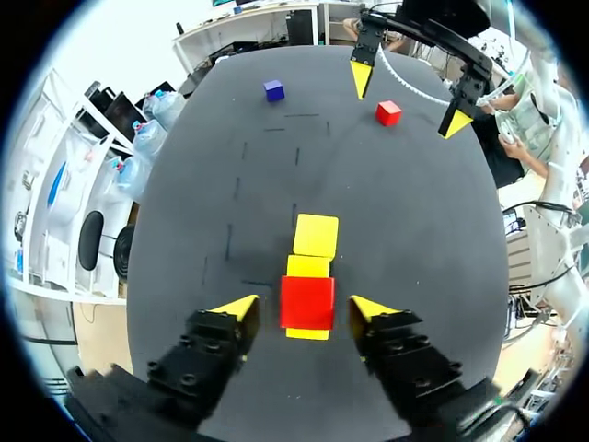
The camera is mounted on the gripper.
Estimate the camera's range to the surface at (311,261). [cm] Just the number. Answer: 13.7
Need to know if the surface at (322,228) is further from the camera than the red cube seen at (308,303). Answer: Yes.
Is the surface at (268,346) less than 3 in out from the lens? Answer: No.
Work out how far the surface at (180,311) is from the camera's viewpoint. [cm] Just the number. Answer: 21.4
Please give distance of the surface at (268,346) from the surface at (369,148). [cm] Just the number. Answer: 30.4
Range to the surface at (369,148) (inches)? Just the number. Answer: 10.4
